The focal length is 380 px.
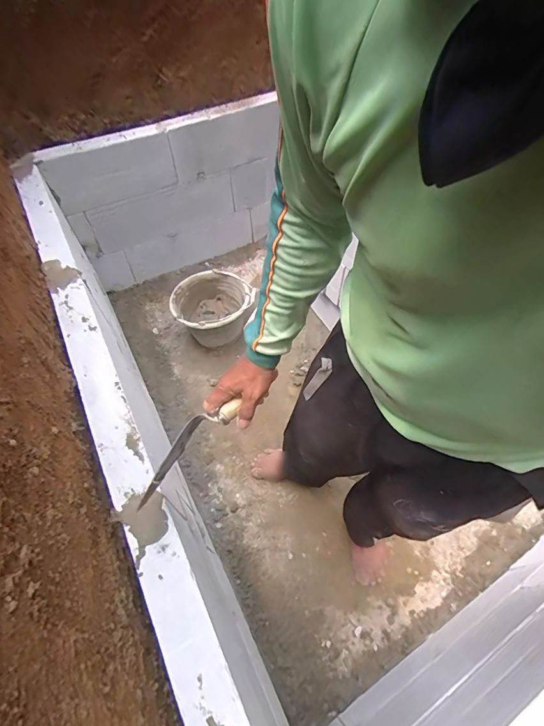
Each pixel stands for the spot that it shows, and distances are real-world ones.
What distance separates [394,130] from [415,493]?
49.6 centimetres

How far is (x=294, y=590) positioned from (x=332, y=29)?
116.8 cm

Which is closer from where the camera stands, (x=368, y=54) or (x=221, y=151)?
(x=368, y=54)

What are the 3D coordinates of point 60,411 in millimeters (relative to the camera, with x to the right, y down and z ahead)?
(-361, 82, 644)

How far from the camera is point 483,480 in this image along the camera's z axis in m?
0.455

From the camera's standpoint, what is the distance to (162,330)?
1.564 metres

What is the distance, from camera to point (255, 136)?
4.927ft

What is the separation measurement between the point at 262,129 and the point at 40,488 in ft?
4.978

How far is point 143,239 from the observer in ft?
5.072

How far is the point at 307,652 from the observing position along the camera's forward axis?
3.159ft

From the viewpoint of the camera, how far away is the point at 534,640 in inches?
23.21

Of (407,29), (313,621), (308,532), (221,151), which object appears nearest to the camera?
(407,29)

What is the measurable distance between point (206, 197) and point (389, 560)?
1.452 m

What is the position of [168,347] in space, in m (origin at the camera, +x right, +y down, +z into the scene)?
(-0.415, -0.063, 1.516)

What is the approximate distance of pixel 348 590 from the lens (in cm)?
104.5

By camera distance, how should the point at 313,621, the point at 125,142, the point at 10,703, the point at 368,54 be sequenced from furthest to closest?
the point at 125,142 > the point at 313,621 > the point at 10,703 > the point at 368,54

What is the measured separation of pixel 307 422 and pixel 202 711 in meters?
0.422

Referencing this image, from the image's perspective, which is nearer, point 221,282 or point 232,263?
point 221,282

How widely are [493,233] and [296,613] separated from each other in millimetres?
1100

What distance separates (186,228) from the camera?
5.239ft

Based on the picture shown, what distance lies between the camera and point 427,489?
0.531 meters

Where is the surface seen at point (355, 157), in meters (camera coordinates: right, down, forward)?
(0.053, -0.131, 0.240)

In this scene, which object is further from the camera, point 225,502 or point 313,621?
point 225,502
